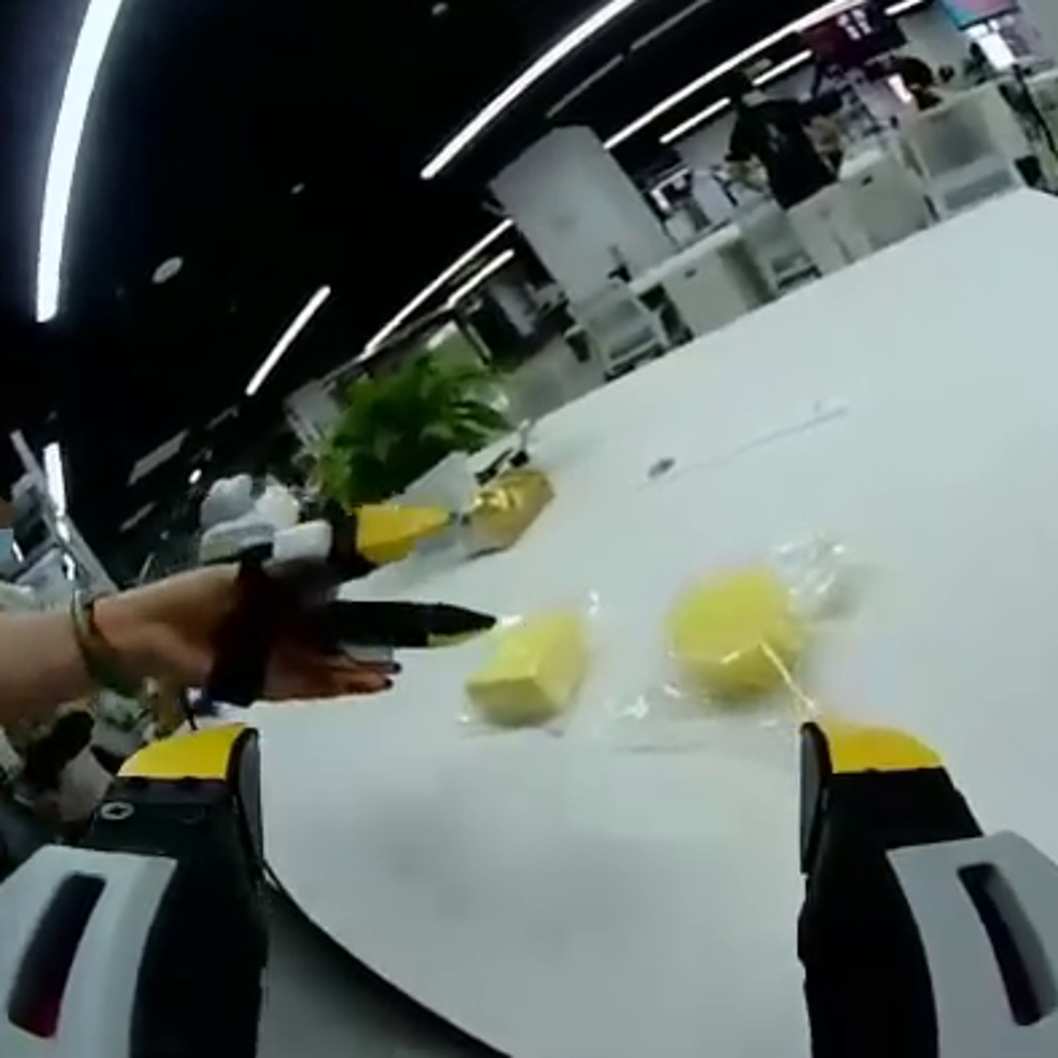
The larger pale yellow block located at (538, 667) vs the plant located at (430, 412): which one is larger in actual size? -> plant
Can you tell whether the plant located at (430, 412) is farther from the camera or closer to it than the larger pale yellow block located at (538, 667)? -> farther
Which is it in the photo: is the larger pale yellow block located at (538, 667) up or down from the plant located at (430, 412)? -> down
